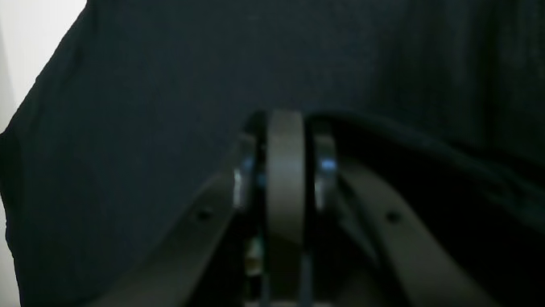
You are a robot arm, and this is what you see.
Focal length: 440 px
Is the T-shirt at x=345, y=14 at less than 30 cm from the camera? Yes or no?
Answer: Yes.
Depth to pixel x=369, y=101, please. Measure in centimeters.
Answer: 20.2 cm.
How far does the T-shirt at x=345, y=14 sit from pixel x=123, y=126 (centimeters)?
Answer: 21.9 cm.
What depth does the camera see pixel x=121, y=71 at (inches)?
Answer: 14.2 in.
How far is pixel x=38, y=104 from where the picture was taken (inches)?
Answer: 19.7 in.
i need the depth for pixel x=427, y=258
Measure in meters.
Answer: 0.070 m.
